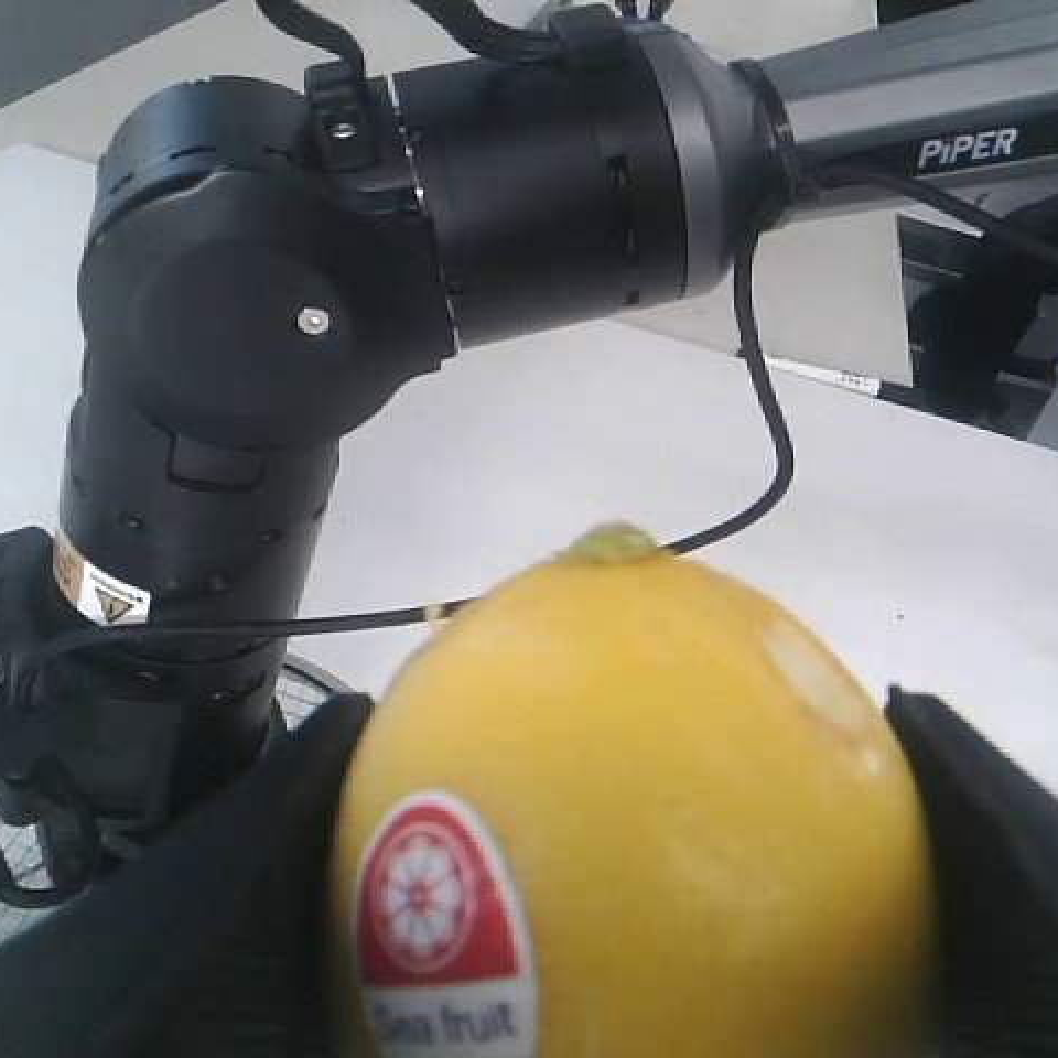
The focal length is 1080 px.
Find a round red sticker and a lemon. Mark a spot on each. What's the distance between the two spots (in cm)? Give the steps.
Round red sticker: pixel (441, 907), depth ≈ 8.3 cm
Lemon: pixel (644, 750), depth ≈ 8.5 cm
Gap in the image plane ≈ 1.9 cm
Depth gap = 8.5 − 8.3 = 0.2 cm
Distance = √(gap in the image plane² + depth gap²) = √(1.9² + 0.2²) = 1.9 cm
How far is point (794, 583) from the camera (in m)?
0.554
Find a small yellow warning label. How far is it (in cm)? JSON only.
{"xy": [93, 583], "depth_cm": 26.1}
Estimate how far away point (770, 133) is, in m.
0.249
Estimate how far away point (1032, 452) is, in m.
0.712
